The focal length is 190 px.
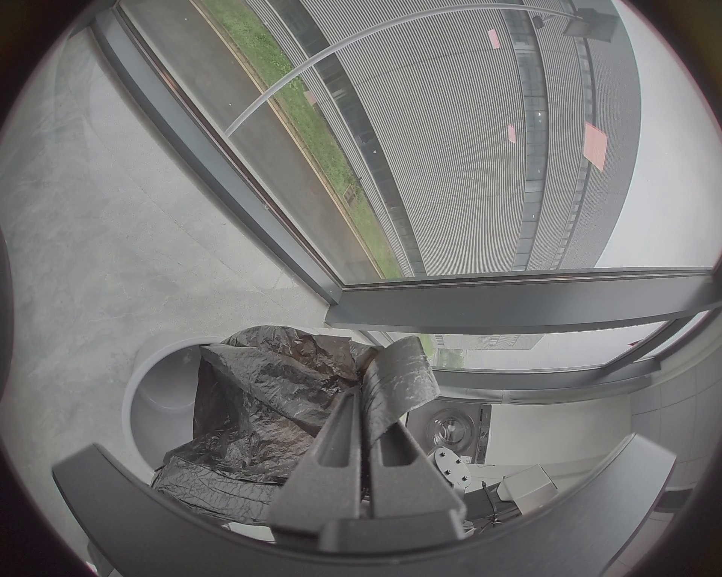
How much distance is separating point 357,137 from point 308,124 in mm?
97

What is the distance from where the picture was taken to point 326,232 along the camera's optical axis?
0.570 m

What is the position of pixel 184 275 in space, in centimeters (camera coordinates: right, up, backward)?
(-37.1, 2.9, -32.3)

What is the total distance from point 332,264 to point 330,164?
0.361m

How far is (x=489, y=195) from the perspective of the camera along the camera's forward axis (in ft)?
1.079

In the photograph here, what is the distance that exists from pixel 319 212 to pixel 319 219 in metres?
0.027

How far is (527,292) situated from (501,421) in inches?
80.04

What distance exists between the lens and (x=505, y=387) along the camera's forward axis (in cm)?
152.3

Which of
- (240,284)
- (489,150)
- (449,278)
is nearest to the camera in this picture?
(489,150)

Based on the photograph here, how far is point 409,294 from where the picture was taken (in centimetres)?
63.8

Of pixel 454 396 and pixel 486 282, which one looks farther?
pixel 454 396

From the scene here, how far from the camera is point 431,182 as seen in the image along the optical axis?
34.6cm

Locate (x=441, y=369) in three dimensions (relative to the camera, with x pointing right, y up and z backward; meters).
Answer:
(0.733, -0.732, -1.618)

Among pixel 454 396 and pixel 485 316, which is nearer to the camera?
pixel 485 316

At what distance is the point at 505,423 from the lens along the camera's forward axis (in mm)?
1508

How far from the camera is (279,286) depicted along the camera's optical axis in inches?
21.66

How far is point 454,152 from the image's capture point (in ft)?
0.927

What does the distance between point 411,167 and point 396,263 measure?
0.299 m

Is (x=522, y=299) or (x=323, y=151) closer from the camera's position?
(x=323, y=151)

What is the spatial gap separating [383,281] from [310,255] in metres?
0.265

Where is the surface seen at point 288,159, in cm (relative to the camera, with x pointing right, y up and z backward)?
(-15.8, 28.2, -36.1)

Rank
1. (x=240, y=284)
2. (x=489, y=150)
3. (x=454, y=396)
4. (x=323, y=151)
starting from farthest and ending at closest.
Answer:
(x=454, y=396) → (x=240, y=284) → (x=323, y=151) → (x=489, y=150)

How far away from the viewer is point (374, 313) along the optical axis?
0.659 m
